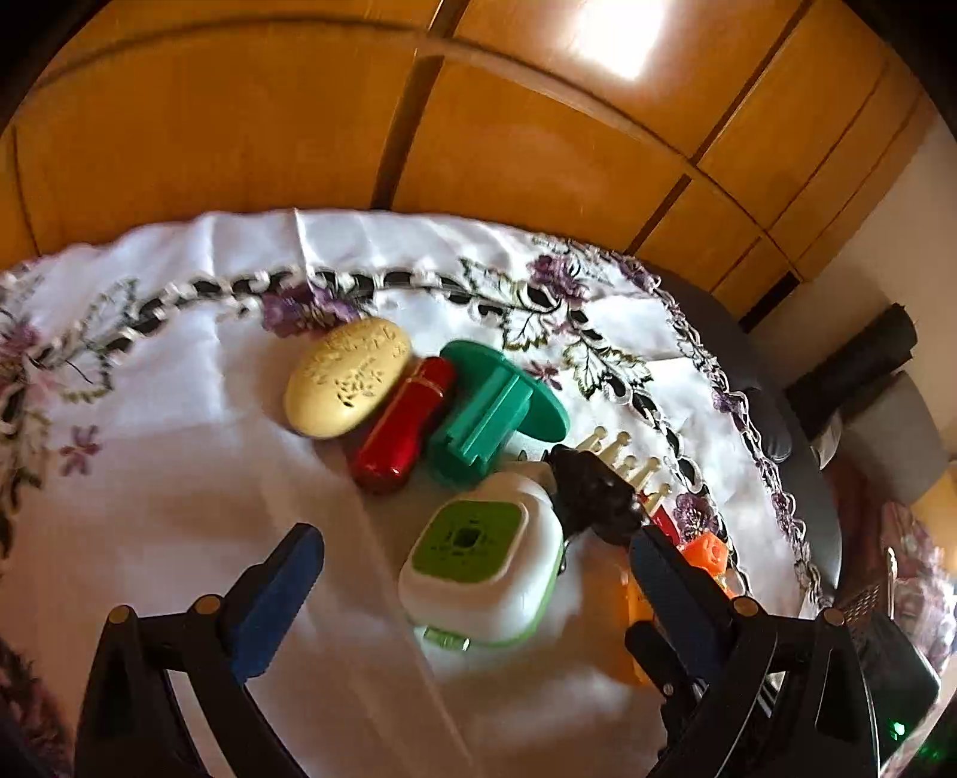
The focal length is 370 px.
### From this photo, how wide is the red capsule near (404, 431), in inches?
My estimate is 0.9 inches.

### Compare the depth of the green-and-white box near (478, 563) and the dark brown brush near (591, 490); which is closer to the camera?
It looks like the green-and-white box is nearer.

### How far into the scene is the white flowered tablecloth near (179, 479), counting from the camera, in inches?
Roughly 4.5 inches.

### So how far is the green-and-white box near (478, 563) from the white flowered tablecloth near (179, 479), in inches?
roughly 4.9 inches

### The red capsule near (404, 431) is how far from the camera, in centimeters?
Somewhere near 15.0 centimeters.

